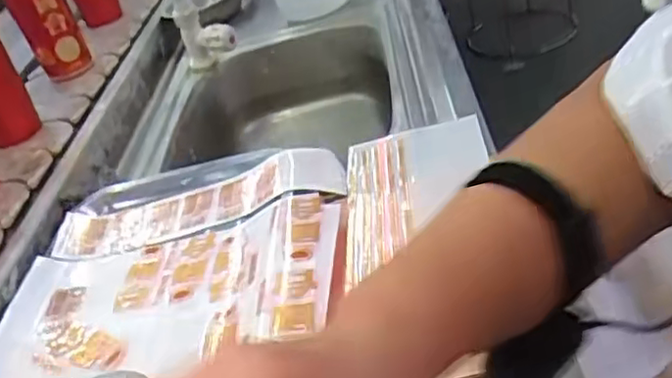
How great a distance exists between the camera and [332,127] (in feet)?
3.42

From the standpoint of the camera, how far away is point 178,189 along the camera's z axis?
2.292ft

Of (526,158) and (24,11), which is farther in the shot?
(24,11)

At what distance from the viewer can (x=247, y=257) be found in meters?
0.57

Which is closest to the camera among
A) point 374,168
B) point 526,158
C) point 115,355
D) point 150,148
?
point 526,158

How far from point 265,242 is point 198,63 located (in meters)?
0.52

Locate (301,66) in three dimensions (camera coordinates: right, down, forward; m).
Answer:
(-0.058, -0.204, 1.101)

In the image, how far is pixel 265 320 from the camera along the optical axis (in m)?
0.49

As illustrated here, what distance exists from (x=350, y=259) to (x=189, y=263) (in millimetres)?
152

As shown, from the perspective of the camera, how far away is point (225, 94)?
107.4 cm

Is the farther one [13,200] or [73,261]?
[13,200]

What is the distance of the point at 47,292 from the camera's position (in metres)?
0.61

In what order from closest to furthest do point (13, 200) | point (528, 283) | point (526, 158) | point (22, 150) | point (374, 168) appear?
1. point (528, 283)
2. point (526, 158)
3. point (374, 168)
4. point (13, 200)
5. point (22, 150)

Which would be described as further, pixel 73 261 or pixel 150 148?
pixel 150 148

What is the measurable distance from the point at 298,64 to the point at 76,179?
448mm

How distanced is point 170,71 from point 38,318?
1.862 feet

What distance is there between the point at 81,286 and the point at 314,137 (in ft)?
1.71

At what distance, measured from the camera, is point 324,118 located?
1.03m

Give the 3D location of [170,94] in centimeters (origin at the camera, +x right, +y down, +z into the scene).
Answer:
(-25.7, -14.7, 102.9)

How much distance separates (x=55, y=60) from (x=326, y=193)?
2.024 feet

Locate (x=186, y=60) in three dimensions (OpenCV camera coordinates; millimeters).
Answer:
(-228, -197, 1009)

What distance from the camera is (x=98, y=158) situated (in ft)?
2.76

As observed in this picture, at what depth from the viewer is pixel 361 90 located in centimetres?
98.2
